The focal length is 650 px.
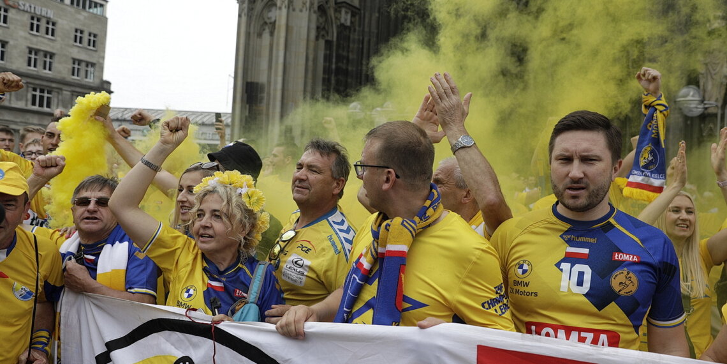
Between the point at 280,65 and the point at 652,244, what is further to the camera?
the point at 280,65

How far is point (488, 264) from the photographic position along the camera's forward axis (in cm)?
251

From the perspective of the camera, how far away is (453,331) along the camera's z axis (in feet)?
8.19

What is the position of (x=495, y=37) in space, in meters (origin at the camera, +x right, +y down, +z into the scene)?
(3.30, -3.60, 16.39)

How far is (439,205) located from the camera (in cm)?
273

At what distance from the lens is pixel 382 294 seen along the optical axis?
2.57 m

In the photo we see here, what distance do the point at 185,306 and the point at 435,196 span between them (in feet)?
4.64

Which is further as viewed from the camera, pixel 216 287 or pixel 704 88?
pixel 704 88

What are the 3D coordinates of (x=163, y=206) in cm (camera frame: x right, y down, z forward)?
(-199, 24, 650)

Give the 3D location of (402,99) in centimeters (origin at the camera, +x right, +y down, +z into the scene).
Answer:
(96, -201, 1603)

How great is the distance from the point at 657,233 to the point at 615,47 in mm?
11269

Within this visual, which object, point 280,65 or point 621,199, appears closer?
point 621,199

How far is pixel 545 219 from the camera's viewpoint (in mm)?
2775

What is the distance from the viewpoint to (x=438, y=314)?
2.58 metres

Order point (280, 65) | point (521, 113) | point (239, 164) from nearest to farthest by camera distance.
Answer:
point (239, 164) < point (521, 113) < point (280, 65)

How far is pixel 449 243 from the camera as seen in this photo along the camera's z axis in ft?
8.43

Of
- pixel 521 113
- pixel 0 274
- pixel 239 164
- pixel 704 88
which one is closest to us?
pixel 0 274

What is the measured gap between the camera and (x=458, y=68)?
16109 mm

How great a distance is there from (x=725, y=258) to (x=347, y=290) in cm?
288

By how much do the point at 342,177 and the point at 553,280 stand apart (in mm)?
1717

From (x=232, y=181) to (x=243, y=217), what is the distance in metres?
0.23

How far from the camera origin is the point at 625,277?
254 centimetres

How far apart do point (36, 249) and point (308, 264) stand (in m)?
1.42
